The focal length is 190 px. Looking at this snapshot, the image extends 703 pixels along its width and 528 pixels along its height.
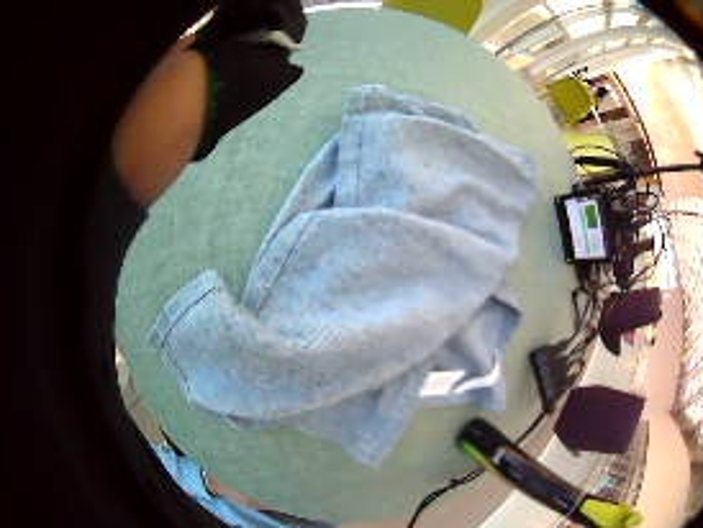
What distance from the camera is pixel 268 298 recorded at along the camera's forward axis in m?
0.125

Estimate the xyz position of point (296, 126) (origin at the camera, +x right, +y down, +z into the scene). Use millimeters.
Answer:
(-54, -121, 150)

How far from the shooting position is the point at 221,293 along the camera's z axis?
0.102 m

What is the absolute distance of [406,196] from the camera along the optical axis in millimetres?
131

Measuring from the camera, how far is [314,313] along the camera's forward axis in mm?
118

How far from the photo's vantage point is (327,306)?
12.0 cm

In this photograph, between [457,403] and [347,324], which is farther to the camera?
[457,403]

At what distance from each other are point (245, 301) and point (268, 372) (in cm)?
5.1

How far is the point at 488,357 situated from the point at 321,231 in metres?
0.206

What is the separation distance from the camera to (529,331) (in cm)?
19.1

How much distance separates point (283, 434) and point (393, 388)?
0.371ft

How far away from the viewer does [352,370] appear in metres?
0.114

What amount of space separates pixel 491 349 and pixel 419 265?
147 mm

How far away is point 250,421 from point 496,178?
0.331m

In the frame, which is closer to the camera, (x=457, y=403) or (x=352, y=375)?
(x=352, y=375)

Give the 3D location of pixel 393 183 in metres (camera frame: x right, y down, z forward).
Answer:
(0.029, -0.059, 0.132)

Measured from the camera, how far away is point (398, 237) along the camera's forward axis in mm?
126

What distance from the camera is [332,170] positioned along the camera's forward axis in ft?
0.460

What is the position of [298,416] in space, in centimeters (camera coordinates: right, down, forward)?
(-4.8, 12.1, 12.9)

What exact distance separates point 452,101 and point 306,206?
245 millimetres
